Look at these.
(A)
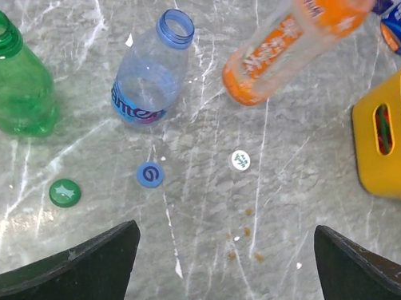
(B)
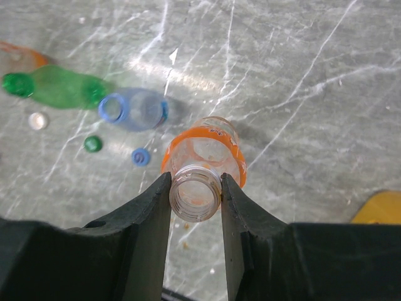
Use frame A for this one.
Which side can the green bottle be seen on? left
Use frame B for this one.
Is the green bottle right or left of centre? left
